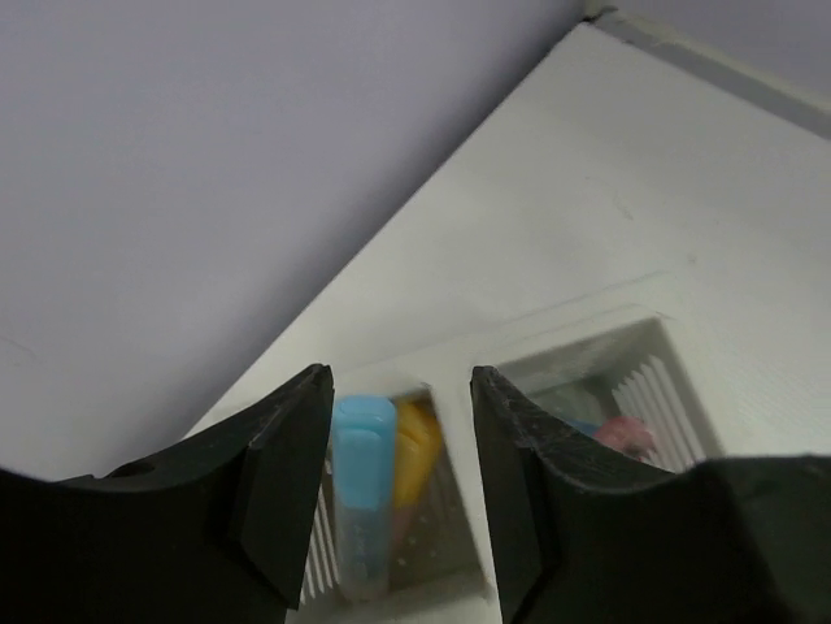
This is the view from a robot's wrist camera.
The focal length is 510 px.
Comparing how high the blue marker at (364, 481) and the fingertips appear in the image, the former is lower.
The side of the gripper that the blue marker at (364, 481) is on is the left.
